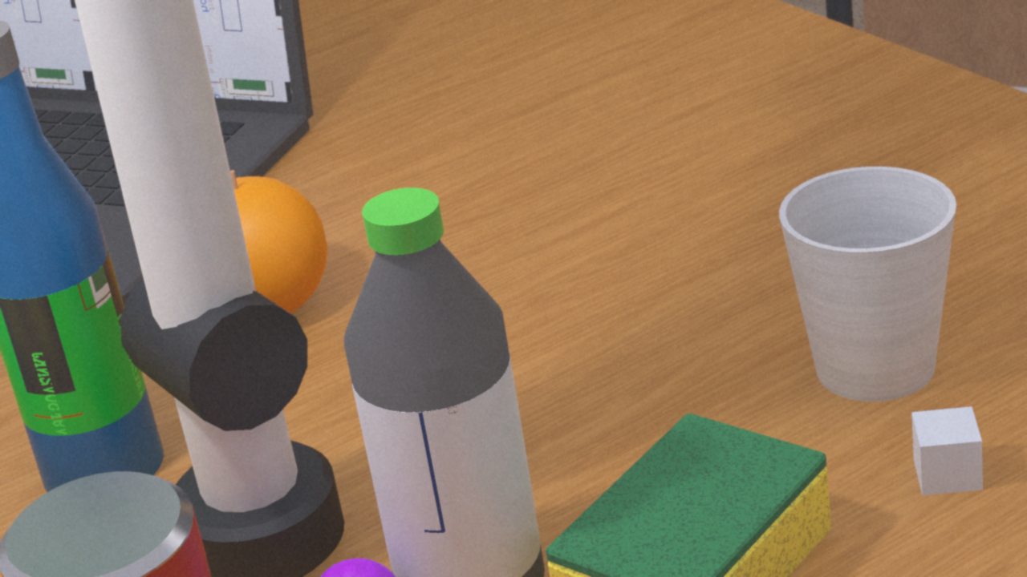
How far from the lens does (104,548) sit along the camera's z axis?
0.733m

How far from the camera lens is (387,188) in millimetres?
1192

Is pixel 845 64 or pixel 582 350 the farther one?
pixel 845 64

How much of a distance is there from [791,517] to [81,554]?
28.8 cm

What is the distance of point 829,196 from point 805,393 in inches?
3.72

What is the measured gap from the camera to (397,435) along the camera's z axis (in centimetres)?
79.1

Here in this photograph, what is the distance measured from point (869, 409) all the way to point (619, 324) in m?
0.151

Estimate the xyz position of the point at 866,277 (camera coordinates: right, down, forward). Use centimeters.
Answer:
(15.7, -0.5, 89.0)

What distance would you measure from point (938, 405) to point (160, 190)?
0.375 m

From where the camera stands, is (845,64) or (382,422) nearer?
(382,422)

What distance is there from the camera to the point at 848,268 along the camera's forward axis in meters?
0.890

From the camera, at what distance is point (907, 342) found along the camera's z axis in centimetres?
91.6

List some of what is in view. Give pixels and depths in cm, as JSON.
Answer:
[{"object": "bottle", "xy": [438, 404], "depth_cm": 78.0}, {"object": "cup", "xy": [874, 289], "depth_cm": 89.4}]

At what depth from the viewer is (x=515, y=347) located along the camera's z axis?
1.020 metres

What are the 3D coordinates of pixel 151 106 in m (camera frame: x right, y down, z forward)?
(-0.140, -0.070, 0.772)

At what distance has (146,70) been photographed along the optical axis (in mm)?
765

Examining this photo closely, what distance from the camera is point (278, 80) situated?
126.5cm

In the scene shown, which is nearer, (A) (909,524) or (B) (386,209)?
(B) (386,209)
